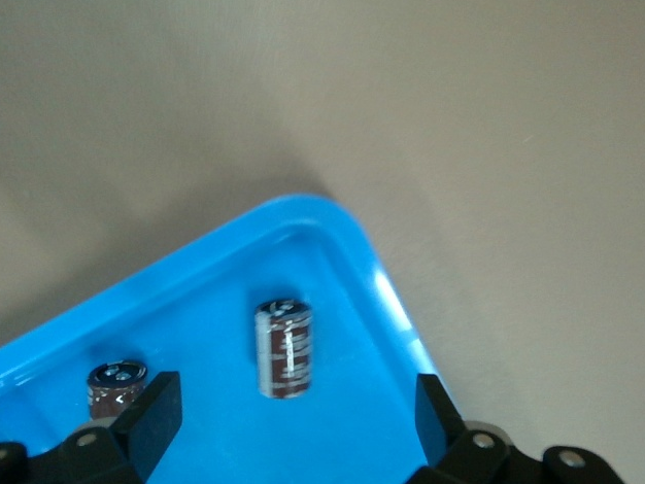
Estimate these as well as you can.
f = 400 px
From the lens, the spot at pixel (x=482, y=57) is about 20.7 cm away.
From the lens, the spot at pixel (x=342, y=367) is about 23.2 cm away.
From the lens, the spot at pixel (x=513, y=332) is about 23.9 cm away.
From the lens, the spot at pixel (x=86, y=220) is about 21.0 cm away.
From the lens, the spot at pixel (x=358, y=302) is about 22.3 cm away.
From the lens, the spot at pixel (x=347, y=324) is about 22.8 cm away.
